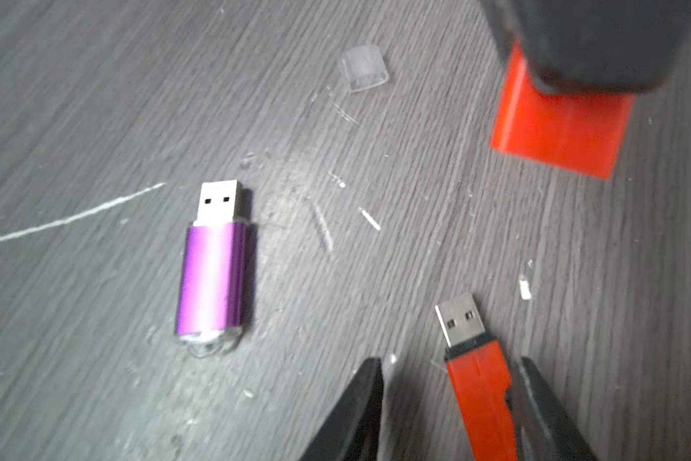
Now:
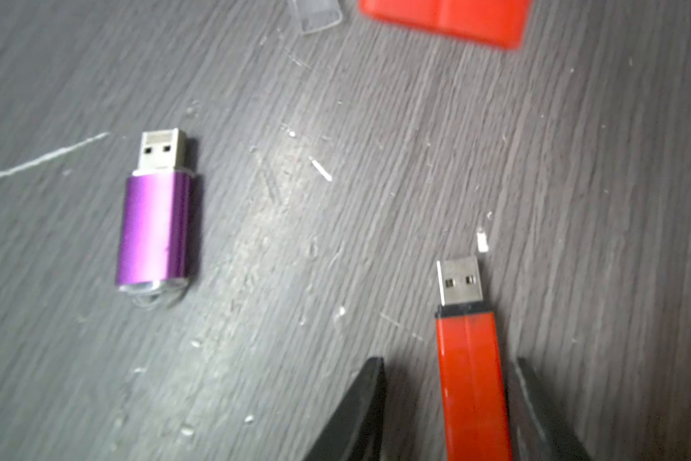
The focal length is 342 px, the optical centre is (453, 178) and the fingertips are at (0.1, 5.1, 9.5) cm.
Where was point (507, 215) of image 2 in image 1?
[547, 263]
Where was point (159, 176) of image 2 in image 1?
[218, 226]
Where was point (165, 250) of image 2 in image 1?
[223, 299]
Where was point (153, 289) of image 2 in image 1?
[211, 339]
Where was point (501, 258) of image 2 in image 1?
[544, 305]
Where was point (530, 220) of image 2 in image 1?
[568, 269]
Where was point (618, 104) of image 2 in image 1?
[642, 159]
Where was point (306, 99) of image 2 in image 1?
[355, 152]
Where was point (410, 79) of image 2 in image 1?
[451, 134]
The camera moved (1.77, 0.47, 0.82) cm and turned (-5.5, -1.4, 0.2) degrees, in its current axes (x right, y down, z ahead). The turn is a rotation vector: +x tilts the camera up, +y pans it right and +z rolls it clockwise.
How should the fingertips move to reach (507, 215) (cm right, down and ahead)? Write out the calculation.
Match in image 1: (547, 263)
Lens distortion: small
With the camera's turn undone = (547, 263) rotated by (5.5, 1.4, -0.2) degrees = (554, 229)
Disparity in x = 554 - 507 = 47 px
Pixels from centre = 554 - 453 = 101 px
Depth = (focal length * move right - pixels from centre * move ahead) / disparity = (342 * 1.77 - 101 * 0.82) / 47 = (605.34 - 82.82) / 47 = 522.52 / 47 = 11.1 cm
Right of the camera = (x - centre x) * depth / focal length = (507 - 453) * 11.1 / 342 = 1.8 cm
Down from the camera = (y - centre y) * depth / focal length = (215 - 178) * 11.1 / 342 = 1.2 cm
From the fingertips = (right, down, depth) - fingertips = (1.8, 1.2, 11.1) - (0.1, 5.1, 9.5) = (1.7, -3.9, 1.6) cm
Would closing now pinch that exact spot? no
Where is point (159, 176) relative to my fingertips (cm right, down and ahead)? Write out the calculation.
Match in image 1: (218, 226)
Lens distortion: small
With the camera's turn undone = (218, 226) rotated by (5.5, 1.4, -0.2) degrees = (232, 193)
Disparity in x = 232 - 159 = 73 px
Pixels from centre = 232 - 453 = -221 px
Depth = (focal length * move right - pixels from centre * move ahead) / disparity = (342 * 1.77 - (-221) * 0.82) / 73 = (605.34 - (-181.22)) / 73 = 786.56 / 73 = 10.8 cm
Right of the camera = (x - centre x) * depth / focal length = (159 - 453) * 10.8 / 342 = -9.3 cm
Down from the camera = (y - centre y) * depth / focal length = (176 - 178) * 10.8 / 342 = -0.1 cm
From the fingertips = (right, down, depth) - fingertips = (-9.3, -0.1, 10.8) - (0.1, 5.1, 9.5) = (-9.4, -5.2, 1.3) cm
Would closing now pinch that exact spot? no
